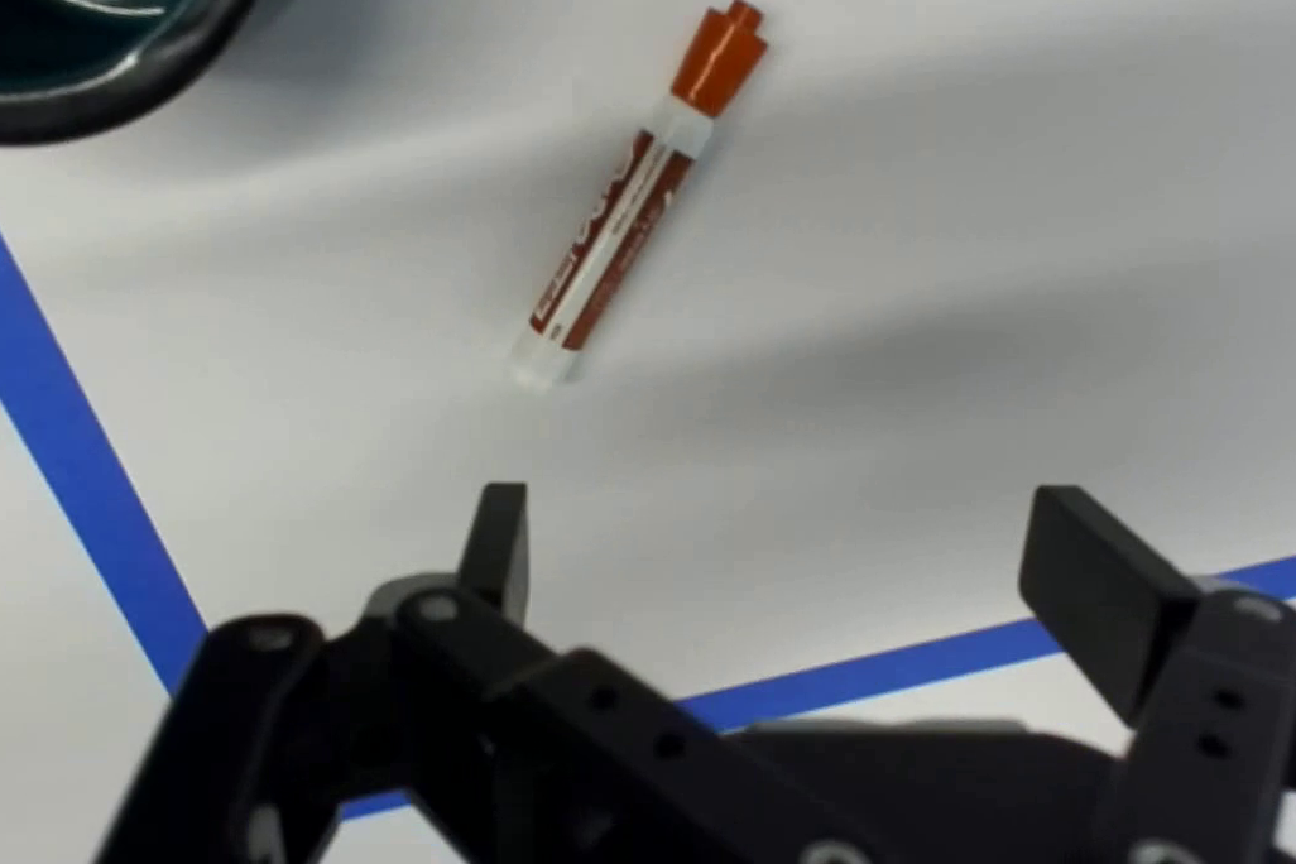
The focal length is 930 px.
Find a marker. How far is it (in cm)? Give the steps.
Position in the image: (633, 207)
Edge pixels: (529, 386), (752, 5)
Size in pixels = √((752 - 529)² + (386 - 5)²) = 441 px
Real size ≈ 12.6 cm
Depth = focal length · real size / size in pixels = 930 · 12.6 / 441 = 26.6 cm
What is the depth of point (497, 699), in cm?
9.3
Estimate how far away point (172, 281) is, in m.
0.265
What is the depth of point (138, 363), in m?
0.275
